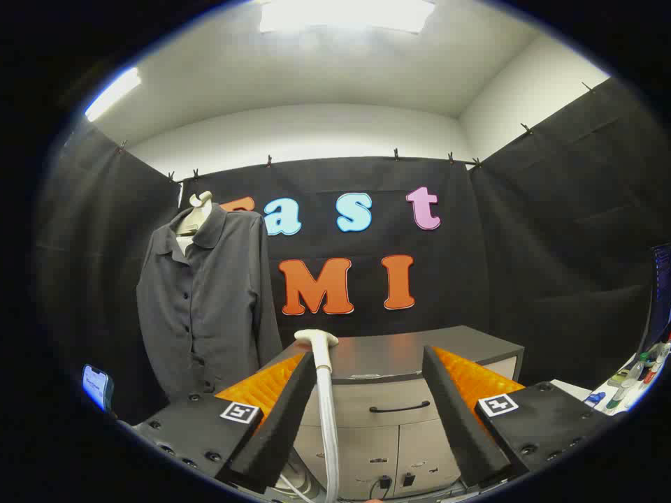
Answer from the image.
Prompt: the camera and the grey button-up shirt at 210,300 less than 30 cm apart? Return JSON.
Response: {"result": false}

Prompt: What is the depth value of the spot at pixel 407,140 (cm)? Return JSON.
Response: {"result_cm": 192.3}

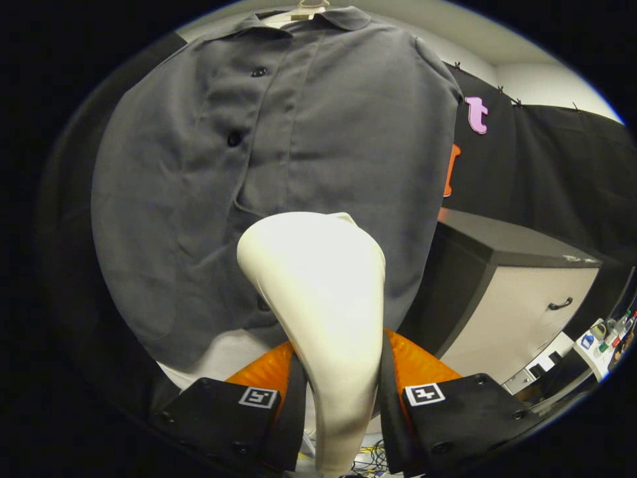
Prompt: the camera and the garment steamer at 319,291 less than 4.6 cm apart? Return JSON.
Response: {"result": false}

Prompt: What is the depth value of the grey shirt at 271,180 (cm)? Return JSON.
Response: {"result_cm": 19.3}

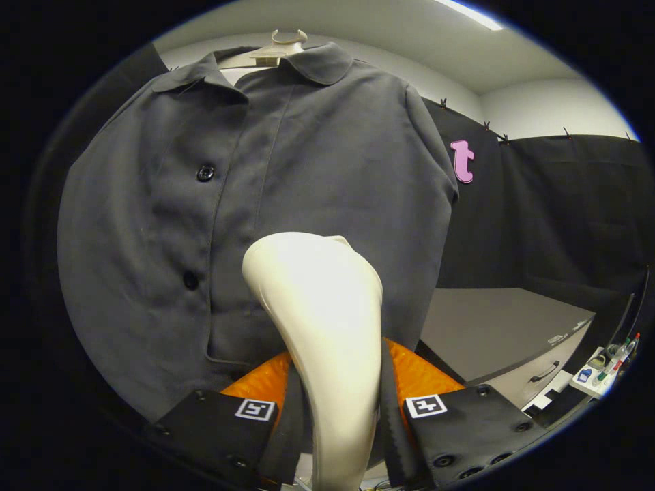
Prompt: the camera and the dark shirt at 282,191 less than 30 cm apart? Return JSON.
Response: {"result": true}

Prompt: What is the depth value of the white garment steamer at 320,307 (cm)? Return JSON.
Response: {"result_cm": 10.8}

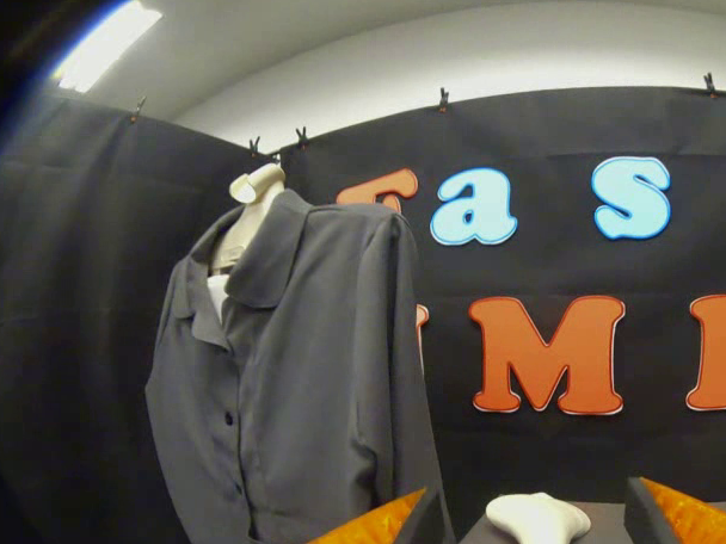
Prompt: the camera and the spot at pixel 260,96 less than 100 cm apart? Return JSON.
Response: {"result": false}

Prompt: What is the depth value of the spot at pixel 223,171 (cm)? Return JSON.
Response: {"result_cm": 135.1}

